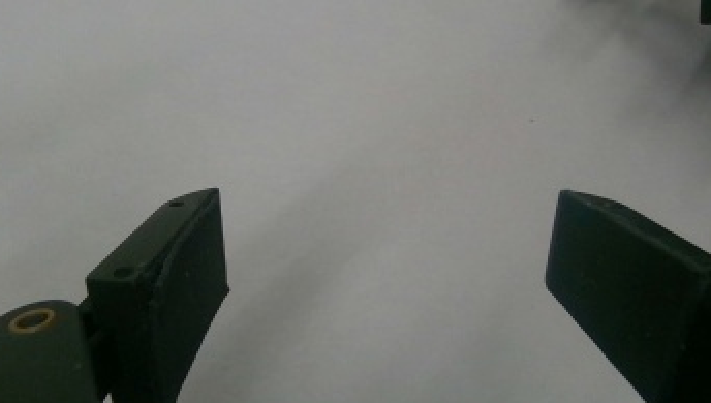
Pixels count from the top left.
1. what depth is pixel (x=484, y=1) at
roughly 0.261m
2. Let me check the distance from pixel (x=503, y=5) to pixel (x=313, y=344).
roughly 0.223m
3. Find the distance between pixel (x=313, y=344) and the camera.
roughly 0.149m
4. Report the depth value at pixel (x=521, y=327).
roughly 0.176m
5. Which is farther away in this picture, pixel (x=172, y=344) or pixel (x=503, y=5)?
pixel (x=503, y=5)
